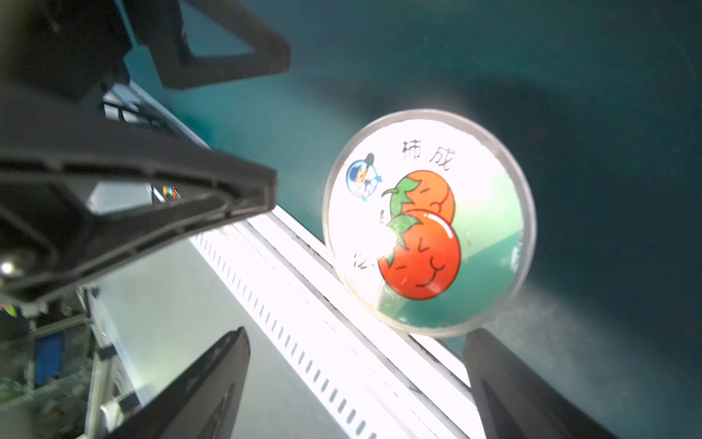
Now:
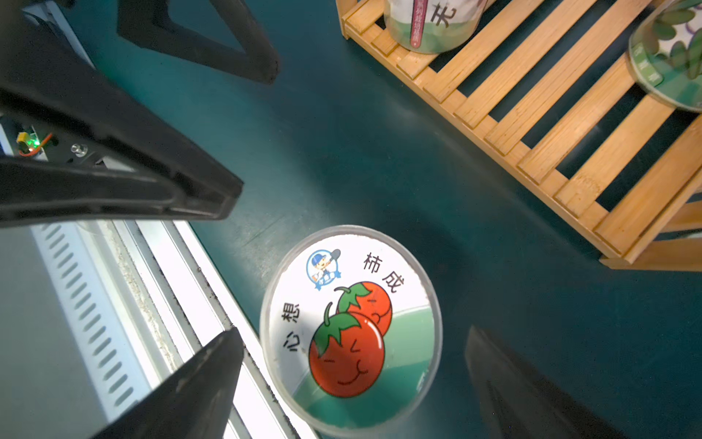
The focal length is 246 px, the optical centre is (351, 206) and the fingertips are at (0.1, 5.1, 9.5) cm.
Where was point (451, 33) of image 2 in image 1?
out of view
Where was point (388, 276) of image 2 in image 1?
[435, 154]
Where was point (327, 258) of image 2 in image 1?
[363, 167]
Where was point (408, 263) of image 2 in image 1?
[455, 127]
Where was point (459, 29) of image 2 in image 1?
out of view
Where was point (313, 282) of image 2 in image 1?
[359, 196]
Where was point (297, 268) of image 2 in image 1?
[340, 190]
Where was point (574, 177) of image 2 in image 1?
out of view
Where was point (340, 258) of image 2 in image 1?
[376, 161]
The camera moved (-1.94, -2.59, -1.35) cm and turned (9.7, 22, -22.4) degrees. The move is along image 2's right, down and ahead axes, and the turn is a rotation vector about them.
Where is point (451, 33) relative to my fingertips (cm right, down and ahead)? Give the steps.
In image 1: out of view, so can't triangulate
Depth ~ 19.4 cm
Right of the camera ~ 7.9 cm
Down from the camera ~ -12.7 cm
From the fingertips = (right, down, depth) - fingertips = (7.9, -12.7, 19.4) - (0.1, 5.1, 9.5) = (7.8, -17.8, 9.9) cm
Between the fingers? no
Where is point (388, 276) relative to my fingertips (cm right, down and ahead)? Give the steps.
In image 1: (435, 154)
Lens distortion: small, but non-square pixels can throw off triangulation
Depth ~ 11.2 cm
Right of the camera ~ 1.7 cm
Down from the camera ~ 3.0 cm
From the fingertips = (right, down, depth) - fingertips = (1.7, 3.0, 11.2) - (0.1, 5.1, 9.5) = (1.6, -2.1, 1.7) cm
Between the fingers? no
